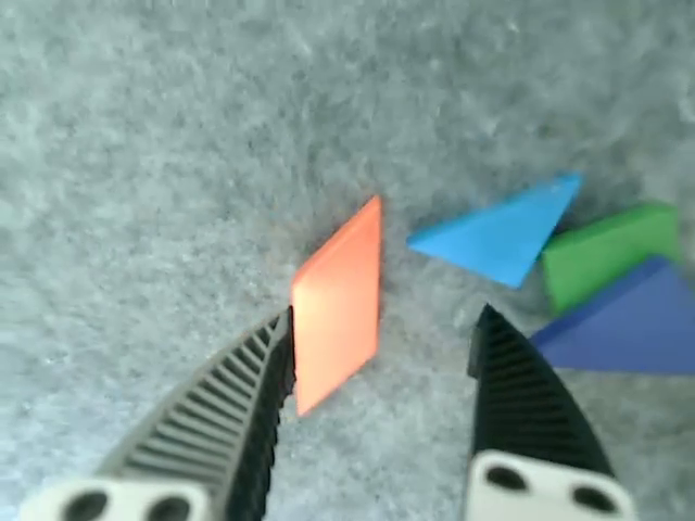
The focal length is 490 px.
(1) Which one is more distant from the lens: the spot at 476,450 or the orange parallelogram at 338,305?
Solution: The orange parallelogram at 338,305.
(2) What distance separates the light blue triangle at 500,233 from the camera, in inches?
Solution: 5.2 in.
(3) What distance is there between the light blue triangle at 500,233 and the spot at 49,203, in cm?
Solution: 12.5 cm.
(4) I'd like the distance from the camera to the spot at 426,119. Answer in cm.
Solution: 12.9 cm.
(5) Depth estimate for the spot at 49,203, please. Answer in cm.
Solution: 13.8 cm.
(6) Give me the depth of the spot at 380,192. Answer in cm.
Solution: 13.6 cm.
